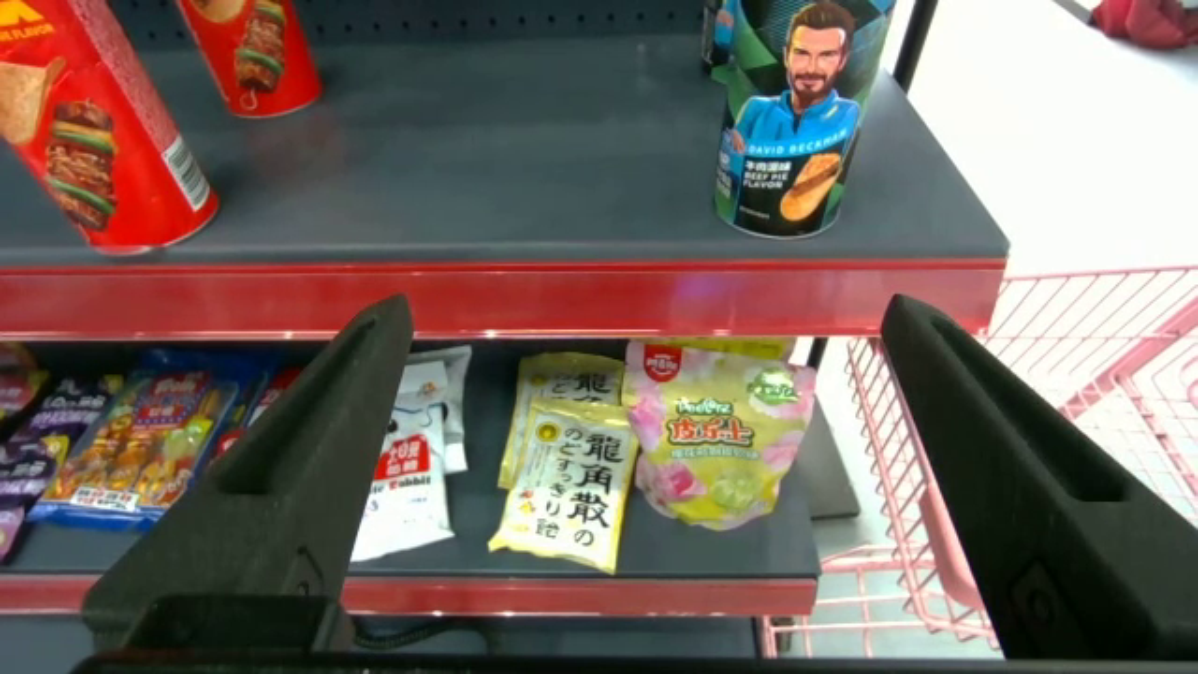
The physical width of the yellow packet near 568,497 comes out to 122 mm.
